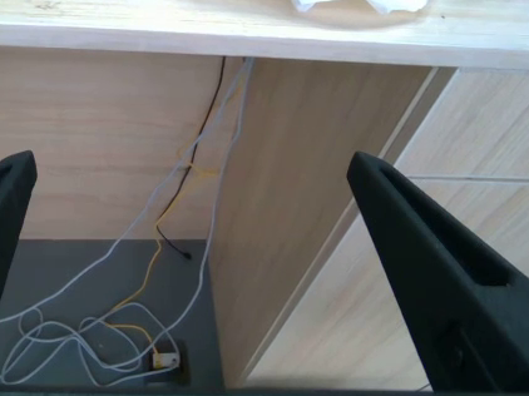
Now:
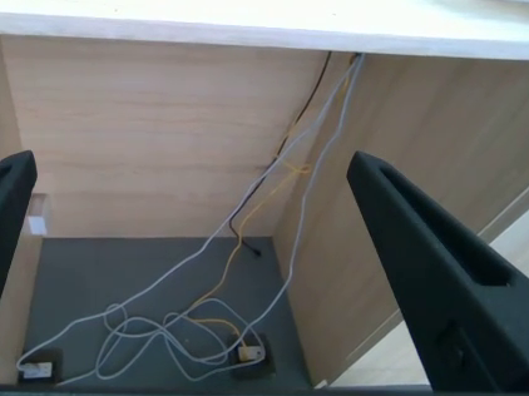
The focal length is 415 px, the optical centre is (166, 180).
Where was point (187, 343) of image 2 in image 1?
[100, 349]
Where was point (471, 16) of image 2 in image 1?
[188, 8]
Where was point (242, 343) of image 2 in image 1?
[154, 350]
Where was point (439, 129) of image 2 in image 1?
[302, 132]
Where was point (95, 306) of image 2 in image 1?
[12, 308]
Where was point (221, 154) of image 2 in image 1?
[133, 155]
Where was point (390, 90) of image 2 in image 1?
[273, 90]
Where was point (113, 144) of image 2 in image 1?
[19, 144]
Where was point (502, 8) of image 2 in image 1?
[260, 0]
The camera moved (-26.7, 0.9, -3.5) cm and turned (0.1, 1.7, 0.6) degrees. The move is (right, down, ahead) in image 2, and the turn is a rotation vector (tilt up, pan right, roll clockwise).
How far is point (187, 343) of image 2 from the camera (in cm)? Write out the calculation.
In image 1: (100, 349)
Lens distortion: small
Corrected for the turn = (100, 349) rotated by (-0.1, -1.7, -0.6) degrees = (89, 351)
Parallax in x = 89 - 187 = -98 px
Pixels from centre = 89 - 166 = -77 px
Depth = (focal length * move right - pixels from centre * move ahead) / parallax = (415 * (-26.7) - (-77) * (-3.5)) / (-98) = (-11080.5 - 269.5) / (-98) = -11350 / (-98) = 115.8 cm
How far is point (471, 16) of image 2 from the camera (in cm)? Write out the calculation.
In image 1: (188, 8)
Lens distortion: small
Corrected for the turn = (188, 8) rotated by (-0.1, -1.7, -0.6) degrees = (174, 9)
Parallax in x = 174 - 471 = -297 px
Pixels from centre = 174 - 166 = 8 px
Depth = (focal length * move right - pixels from centre * move ahead) / parallax = (415 * (-26.7) - 8 * (-3.5)) / (-297) = (-11080.5 - (-28)) / (-297) = -11052.5 / (-297) = 37.2 cm
